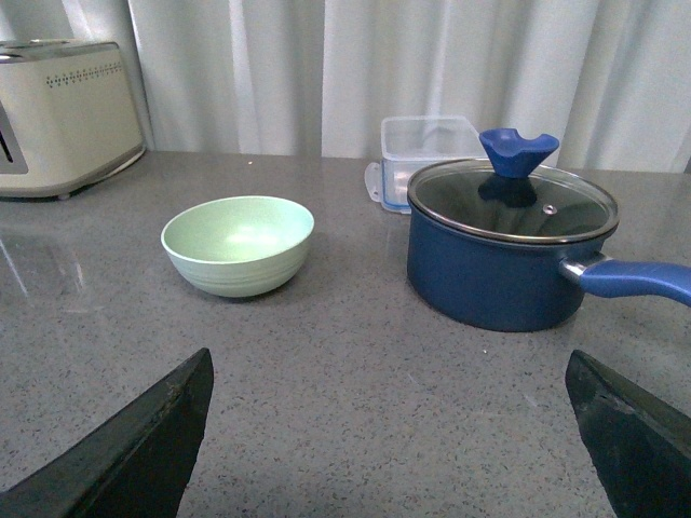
Q: How far does the dark navy pot at (x=507, y=260) lie from the point of view of this shot, in cm? Digits only.
A: 30.8
Q: How far does the green bowl at (x=239, y=243) lie from the point of view of this shot, in cm? Digits only.
A: 44.2
Q: How far does the spot at pixel (x=127, y=148) lie from the point of view of this shot, in cm? Digits only.
A: 70.3
Q: How far does the spot at pixel (x=358, y=166) lie from the point of view of this shot, in cm? Digits only.
A: 70.4
Q: How far does the spot at pixel (x=284, y=226) lie from the point of view of this shot, in cm? Digits only.
A: 43.9
Q: How far does the spot at pixel (x=144, y=231) lie from the point of view of this shot, in cm? Digits only.
A: 50.6
Q: How far is the dark navy pot at (x=507, y=260) to the green bowl at (x=239, y=243), in cm? Digits only.
A: 26.4
